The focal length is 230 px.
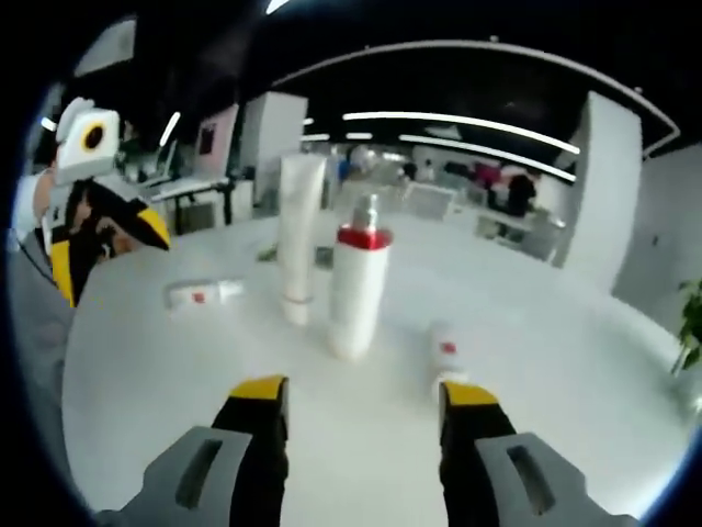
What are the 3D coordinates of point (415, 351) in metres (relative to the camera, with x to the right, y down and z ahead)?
(0.055, 0.085, 0.245)

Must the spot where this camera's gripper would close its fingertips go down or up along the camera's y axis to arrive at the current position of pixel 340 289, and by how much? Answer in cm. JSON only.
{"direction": "up", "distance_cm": 4.4}

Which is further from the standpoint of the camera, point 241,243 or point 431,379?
point 241,243

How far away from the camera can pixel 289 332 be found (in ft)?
0.81

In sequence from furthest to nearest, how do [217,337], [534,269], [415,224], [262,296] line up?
[415,224] → [534,269] → [262,296] → [217,337]

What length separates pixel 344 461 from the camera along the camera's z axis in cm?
12.6

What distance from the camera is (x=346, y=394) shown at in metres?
0.18

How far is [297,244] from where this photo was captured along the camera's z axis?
224 mm

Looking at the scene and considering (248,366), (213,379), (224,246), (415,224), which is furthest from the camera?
(415,224)

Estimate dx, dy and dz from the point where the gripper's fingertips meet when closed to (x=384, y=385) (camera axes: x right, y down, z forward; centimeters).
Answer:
(0.7, 4.7, 7.1)

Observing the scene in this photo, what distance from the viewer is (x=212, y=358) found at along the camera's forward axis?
188mm

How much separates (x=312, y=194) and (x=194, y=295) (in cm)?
21.0

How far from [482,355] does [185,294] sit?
0.39m

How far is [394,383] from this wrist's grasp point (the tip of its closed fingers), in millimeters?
89

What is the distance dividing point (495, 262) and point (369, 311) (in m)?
0.53

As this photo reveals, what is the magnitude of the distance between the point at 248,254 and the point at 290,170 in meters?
0.28

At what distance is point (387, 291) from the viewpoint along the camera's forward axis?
363mm

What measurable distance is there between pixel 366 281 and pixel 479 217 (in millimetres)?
2415

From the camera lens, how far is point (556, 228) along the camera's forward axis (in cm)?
142.1

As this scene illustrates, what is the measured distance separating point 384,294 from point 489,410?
282 millimetres

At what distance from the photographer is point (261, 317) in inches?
10.31

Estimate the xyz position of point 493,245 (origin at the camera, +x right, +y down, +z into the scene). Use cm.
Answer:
(47.6, -11.1, 77.2)

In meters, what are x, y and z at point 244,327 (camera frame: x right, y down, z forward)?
(-0.140, 0.061, 0.240)

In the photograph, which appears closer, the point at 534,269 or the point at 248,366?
the point at 248,366

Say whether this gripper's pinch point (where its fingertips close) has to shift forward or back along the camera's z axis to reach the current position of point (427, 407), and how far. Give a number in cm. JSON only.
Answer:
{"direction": "forward", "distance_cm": 5.0}

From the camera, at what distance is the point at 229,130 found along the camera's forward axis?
0.52 metres

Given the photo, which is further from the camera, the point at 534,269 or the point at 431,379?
the point at 534,269
